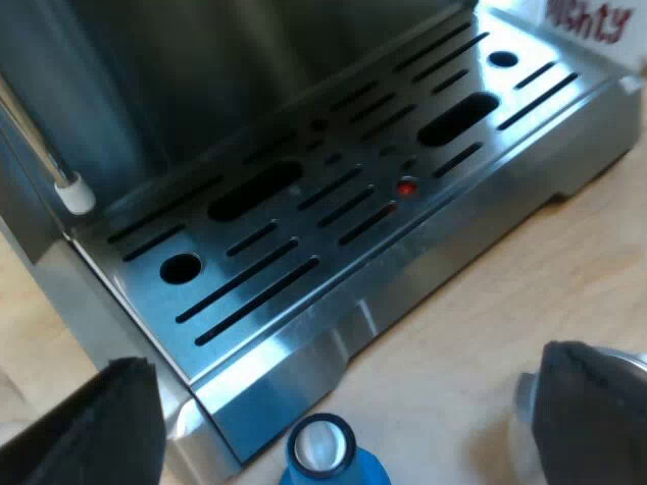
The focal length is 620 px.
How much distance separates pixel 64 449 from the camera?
83 mm

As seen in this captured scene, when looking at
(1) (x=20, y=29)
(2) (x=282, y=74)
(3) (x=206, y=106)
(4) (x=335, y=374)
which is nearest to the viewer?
(1) (x=20, y=29)

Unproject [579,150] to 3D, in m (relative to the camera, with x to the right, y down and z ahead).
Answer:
(0.136, -0.049, 0.332)

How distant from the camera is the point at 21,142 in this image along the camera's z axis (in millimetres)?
261

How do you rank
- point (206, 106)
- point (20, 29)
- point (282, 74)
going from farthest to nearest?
point (282, 74), point (206, 106), point (20, 29)

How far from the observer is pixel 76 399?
3.82 inches

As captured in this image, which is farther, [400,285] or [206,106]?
[206,106]

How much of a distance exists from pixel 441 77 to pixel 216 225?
15.8 cm

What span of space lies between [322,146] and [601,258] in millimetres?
163

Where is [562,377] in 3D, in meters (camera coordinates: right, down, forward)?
(0.041, 0.023, 0.105)

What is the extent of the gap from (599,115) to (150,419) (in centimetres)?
30.1

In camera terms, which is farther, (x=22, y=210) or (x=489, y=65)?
(x=489, y=65)

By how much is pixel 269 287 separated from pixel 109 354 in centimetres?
7.3

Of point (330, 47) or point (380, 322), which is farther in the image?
point (330, 47)

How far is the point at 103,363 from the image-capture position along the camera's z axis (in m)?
0.263

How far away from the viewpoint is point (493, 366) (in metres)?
0.301

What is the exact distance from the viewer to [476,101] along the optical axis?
348 mm

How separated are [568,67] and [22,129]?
282mm

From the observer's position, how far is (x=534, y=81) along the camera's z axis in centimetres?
34.8

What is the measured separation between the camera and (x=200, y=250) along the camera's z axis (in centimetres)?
29.1

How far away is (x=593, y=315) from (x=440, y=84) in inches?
5.96

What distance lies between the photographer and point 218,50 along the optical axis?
306 mm

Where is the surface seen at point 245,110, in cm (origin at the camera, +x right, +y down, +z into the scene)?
(-4.2, -7.1, 33.7)
